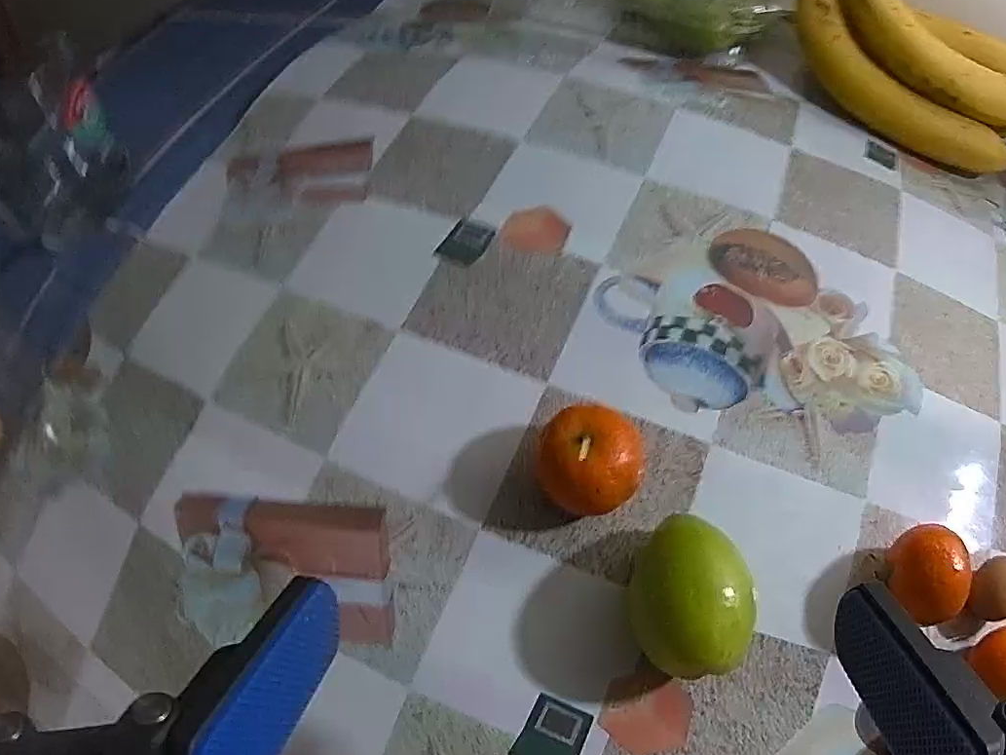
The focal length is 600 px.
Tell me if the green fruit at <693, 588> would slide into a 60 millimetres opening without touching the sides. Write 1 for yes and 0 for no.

1

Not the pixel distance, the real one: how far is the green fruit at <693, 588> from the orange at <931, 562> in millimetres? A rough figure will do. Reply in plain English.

The distance from the green fruit at <693, 588> to the orange at <931, 562> is 85 millimetres.

